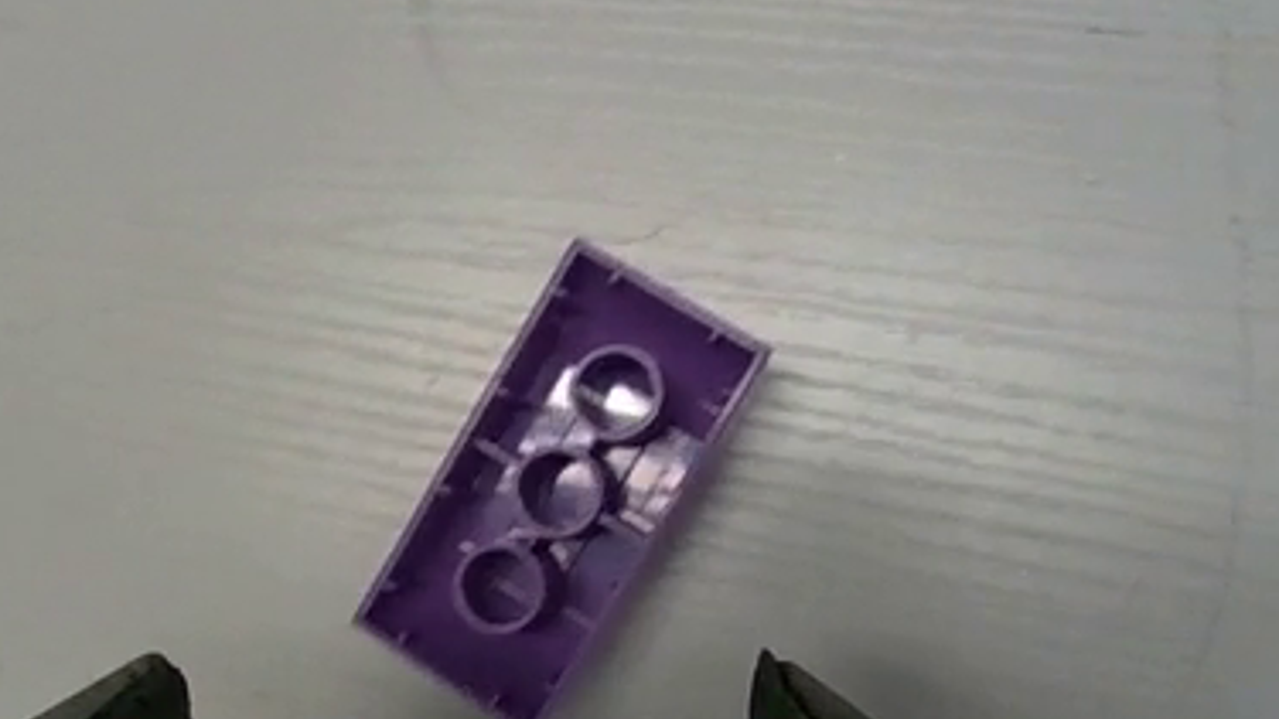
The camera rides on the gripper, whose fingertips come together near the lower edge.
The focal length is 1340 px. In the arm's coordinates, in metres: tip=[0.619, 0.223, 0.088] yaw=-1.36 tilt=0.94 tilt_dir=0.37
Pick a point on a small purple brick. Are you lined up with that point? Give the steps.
Small purple brick: pixel (564, 482)
Where the gripper would land if it went straight down: (544, 670)
Error right in the picture ~ 0.003 m
Error up in the picture ~ 0.027 m
Picture right, in the arm's axes = (cos(yaw), sin(yaw)) = (cos(-1.36), sin(-1.36)) = (0.209, -0.978)
Picture up, in the arm's axes = (-sin(yaw), cos(yaw)) = (0.978, 0.209)
Move = error right * picture right + error up * picture up = 0.003 * (0.209, -0.978) + 0.027 * (0.978, 0.209) = (0.027, 0.003) m
Goal = tip + move = (0.619, 0.223) + (0.027, 0.003) = (0.646, 0.226) m
Length of the move = sqrt(0.027**2 + 0.003**2) = 0.027 m
Lined up (within 0.02 m)? 0.027 >= 0.02, so no
